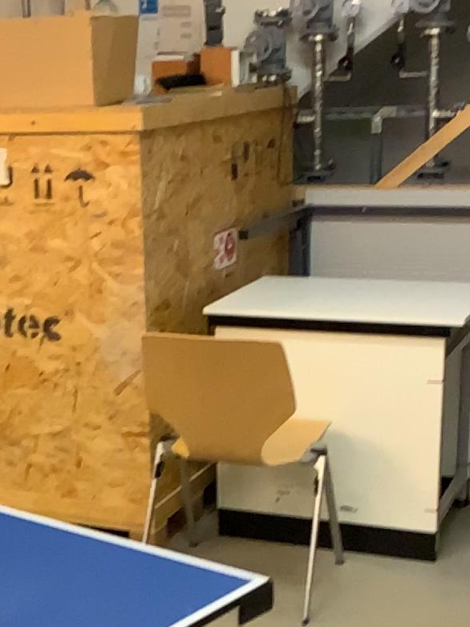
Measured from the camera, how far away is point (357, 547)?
13.3ft

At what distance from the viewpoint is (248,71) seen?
4.88 meters

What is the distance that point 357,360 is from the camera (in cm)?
390

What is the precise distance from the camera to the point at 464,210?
195 inches

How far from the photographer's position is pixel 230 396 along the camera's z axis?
3444 mm

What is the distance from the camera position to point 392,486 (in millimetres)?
3894

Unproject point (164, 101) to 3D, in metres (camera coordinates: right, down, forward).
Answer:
(-0.23, -0.66, 4.13)

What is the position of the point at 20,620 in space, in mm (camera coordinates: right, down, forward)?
(-309, 440, 1793)

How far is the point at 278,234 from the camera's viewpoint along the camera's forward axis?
187 inches

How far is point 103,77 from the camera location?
4.15 meters

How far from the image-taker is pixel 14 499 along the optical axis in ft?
13.6

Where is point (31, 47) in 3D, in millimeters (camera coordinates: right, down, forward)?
(-614, -797, 3920)
